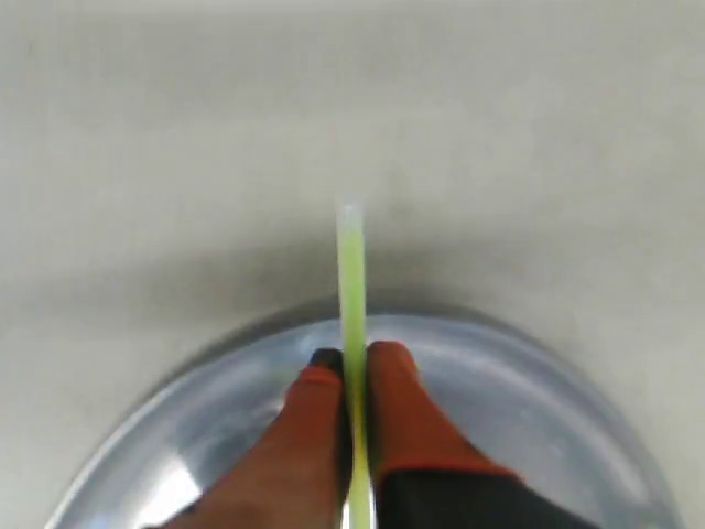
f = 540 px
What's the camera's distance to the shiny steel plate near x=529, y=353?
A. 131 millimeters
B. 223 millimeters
B
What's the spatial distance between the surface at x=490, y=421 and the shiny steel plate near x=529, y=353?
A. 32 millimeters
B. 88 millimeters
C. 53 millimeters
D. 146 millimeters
A
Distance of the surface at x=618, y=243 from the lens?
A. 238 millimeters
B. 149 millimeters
A
